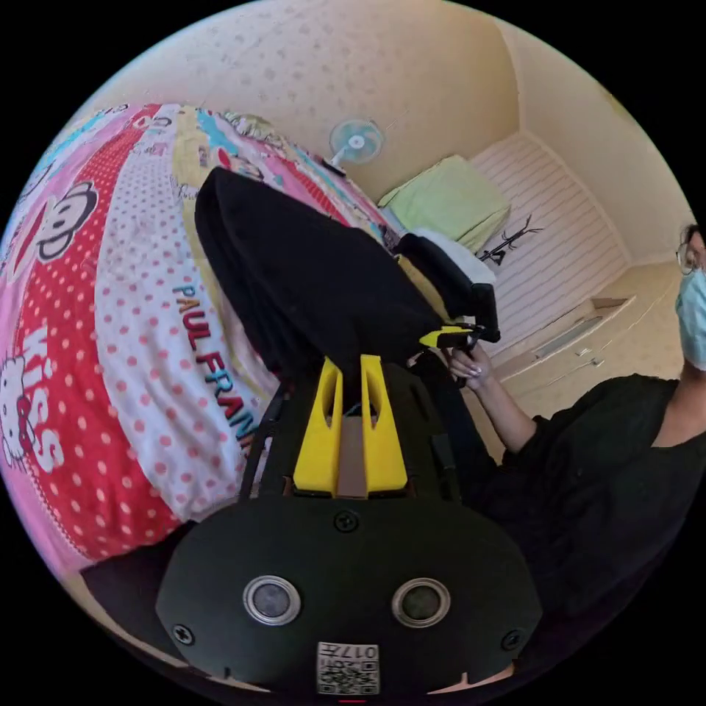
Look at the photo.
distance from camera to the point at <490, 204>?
183.0 cm
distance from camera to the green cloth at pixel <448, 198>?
201.4 cm
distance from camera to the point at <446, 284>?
68.0 cm
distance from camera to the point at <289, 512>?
4.7 cm
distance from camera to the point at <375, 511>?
4.8 cm
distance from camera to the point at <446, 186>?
198.1 cm
